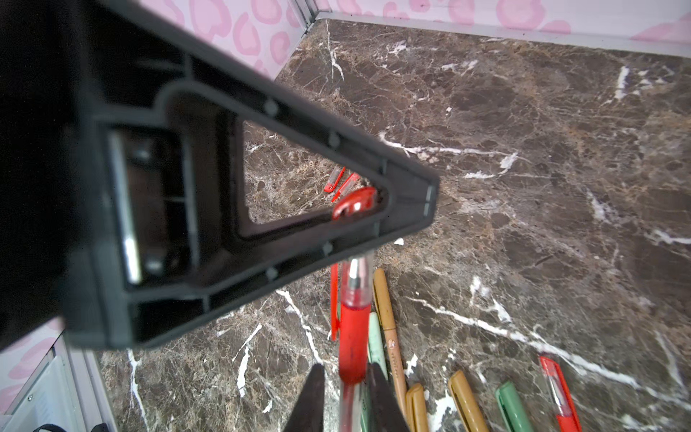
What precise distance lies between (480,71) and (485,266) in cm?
23.7

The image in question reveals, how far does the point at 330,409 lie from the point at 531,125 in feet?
1.174

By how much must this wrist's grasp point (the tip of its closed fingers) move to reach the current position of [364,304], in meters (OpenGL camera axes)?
(0.007, 0.024, 0.017)

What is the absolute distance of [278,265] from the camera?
0.202ft

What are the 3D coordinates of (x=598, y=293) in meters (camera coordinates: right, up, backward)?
(0.216, -0.060, -0.204)

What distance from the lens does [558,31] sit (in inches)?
11.96

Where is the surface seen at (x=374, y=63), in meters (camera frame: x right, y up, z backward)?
(0.052, 0.229, -0.388)

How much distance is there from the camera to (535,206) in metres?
0.242

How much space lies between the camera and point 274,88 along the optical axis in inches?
1.94

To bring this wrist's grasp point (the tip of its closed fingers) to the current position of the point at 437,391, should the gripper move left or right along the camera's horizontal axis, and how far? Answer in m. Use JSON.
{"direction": "right", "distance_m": 0.087}

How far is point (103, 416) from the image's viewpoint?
356 mm

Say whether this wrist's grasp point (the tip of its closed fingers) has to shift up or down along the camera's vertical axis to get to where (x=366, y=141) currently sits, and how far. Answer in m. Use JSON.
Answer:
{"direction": "up", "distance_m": 0.068}

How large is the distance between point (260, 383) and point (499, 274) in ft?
0.938

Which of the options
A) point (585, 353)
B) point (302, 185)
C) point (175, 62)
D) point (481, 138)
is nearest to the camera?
point (175, 62)

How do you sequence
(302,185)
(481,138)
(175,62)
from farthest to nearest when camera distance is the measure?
(302,185)
(481,138)
(175,62)

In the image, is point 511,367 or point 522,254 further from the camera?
point 522,254

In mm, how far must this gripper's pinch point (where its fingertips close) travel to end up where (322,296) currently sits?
203

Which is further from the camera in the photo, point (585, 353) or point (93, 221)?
point (585, 353)

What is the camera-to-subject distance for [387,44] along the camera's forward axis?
0.391m

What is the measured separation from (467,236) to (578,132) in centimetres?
15.1

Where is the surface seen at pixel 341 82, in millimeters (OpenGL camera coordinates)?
(-1, 207, -402)

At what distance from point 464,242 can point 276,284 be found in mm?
242

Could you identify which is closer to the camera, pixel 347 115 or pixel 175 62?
pixel 175 62

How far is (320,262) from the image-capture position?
0.064 m

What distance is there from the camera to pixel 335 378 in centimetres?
25.7

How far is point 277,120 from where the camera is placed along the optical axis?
5.2 cm

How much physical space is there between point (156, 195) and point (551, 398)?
0.934 ft
